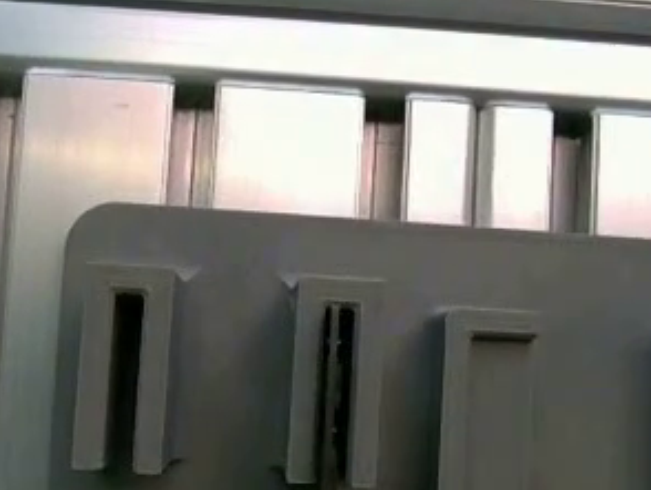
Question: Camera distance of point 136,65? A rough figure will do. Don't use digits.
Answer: Seven inches

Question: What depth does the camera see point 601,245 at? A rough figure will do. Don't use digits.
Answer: Seven inches

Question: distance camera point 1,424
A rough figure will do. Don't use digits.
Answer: Seven inches

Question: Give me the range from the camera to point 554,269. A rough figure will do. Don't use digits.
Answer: Seven inches

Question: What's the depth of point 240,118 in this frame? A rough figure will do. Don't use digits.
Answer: Seven inches

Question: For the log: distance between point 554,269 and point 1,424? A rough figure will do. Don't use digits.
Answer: Five inches

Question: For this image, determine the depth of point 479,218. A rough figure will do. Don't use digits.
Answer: Seven inches

